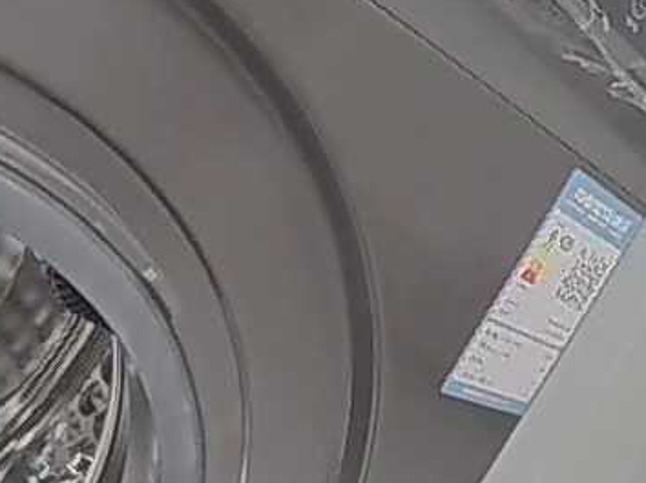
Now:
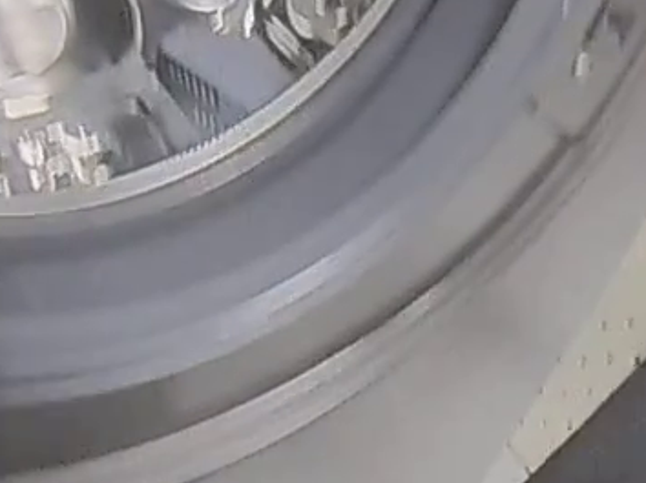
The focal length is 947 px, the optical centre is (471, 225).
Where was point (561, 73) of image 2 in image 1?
out of view
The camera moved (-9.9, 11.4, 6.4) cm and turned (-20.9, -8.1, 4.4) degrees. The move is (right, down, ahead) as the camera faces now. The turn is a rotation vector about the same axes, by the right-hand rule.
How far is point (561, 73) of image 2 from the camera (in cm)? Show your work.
In image 1: out of view, so can't triangulate
Depth by eye ≈ 38.5 cm
